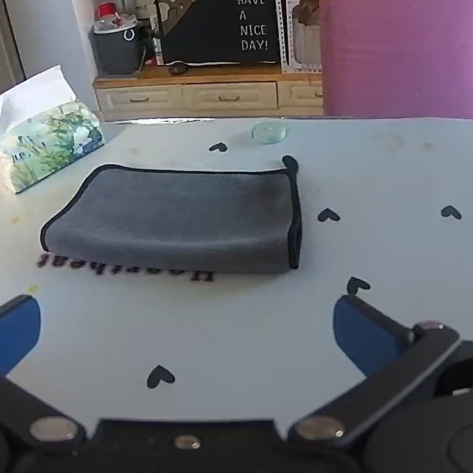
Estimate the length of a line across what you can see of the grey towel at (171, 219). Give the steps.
True span ≈ 30.3 cm
Edges: (44, 226), (301, 213)
Apparent span = √((301 - 44)² + (226 - 213)²) = 257 px
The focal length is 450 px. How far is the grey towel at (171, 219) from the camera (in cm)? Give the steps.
Depth = focal length × true span / apparent span = 450 × 30.3 / 257 = 53.1 cm
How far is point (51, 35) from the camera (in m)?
2.295
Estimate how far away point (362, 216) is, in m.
0.516
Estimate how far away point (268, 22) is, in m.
2.080
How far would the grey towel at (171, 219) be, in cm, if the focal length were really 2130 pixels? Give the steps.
Depth = focal length × true span / apparent span = 2130 × 30.3 / 257 = 251.1 cm
